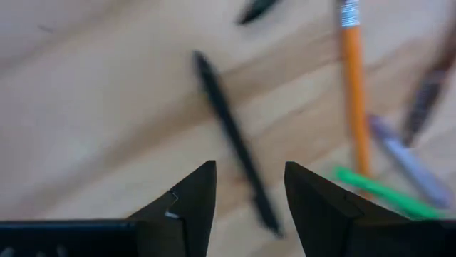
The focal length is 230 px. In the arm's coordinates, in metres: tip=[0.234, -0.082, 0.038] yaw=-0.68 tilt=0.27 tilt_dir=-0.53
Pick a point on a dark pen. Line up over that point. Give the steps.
Dark pen: pixel (231, 139)
Spot straight below the gripper: (228, 141)
Error right in the picture ≈ 0.003 m
Error up in the picture ≈ 0.001 m
Picture right, in the arm's axes = (cos(yaw), sin(yaw)) = (cos(-0.68), sin(-0.68)) = (0.778, -0.629)
Picture up, in the arm's axes = (-sin(yaw), cos(yaw)) = (0.629, 0.778)
Move = error right × picture right + error up × picture up = 0.003 × (0.778, -0.629) + 0.001 × (0.629, 0.778) = (0.003, -0.001) m
Goal = tip + move = (0.234, -0.082) + (0.003, -0.001) = (0.237, -0.083) m
Length of the move = √(0.003² + (-0.001)²) = 0.003 m
Lined up before the move (within 0.02 m)? 0.003 < 0.02, so yes
